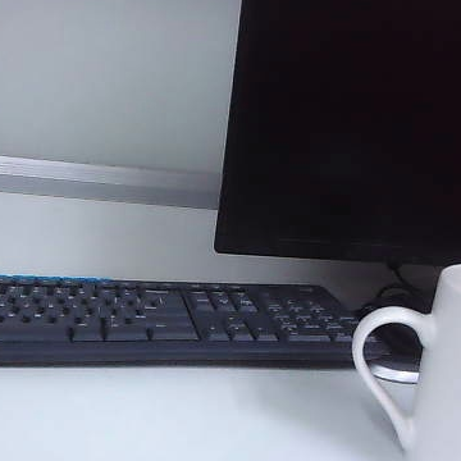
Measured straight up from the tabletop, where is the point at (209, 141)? about 13 centimeters
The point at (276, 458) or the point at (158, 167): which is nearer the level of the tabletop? the point at (276, 458)
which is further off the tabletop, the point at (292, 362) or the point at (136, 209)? the point at (136, 209)
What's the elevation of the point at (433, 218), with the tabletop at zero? about 12 centimeters
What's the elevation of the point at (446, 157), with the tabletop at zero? about 16 centimeters
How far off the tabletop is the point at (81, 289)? about 2 centimeters
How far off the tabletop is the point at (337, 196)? about 13 centimeters
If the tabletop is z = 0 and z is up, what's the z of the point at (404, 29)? about 25 centimeters
